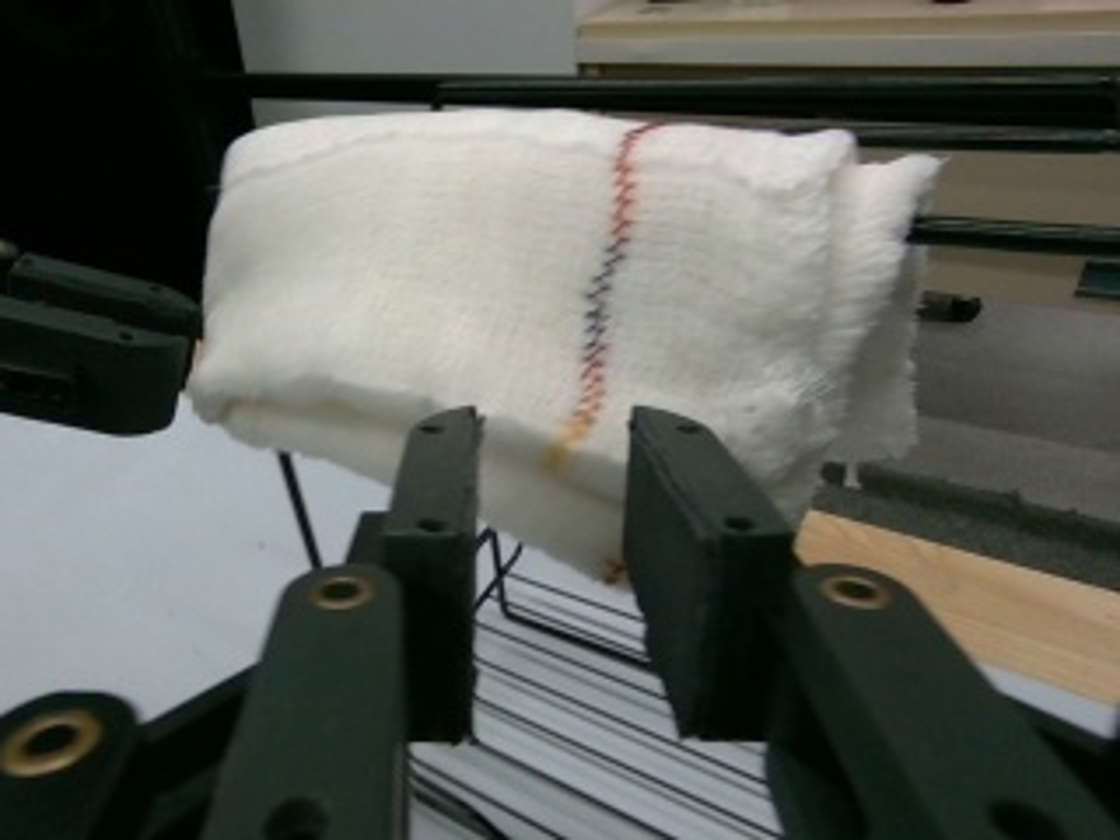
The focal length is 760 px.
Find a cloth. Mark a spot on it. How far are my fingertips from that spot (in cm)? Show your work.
Where the fingertips would meet: at (548, 463), depth ≈ 11.2 cm
Cloth: at (544, 267), depth ≈ 14.6 cm
Forward = object depth - fingertip depth = 14.6 - 11.2 = 3.4 cm
Right of the fingertips ≈ 0.2 cm
Down from the fingertips ≈ -3.6 cm
Distance = √(forward² + right² + down²) = √(3.4² + 0.2² + (-3.6)²) = 5.0 cm
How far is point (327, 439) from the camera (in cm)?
16.5
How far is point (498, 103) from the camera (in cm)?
112.7
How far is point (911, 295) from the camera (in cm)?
13.5
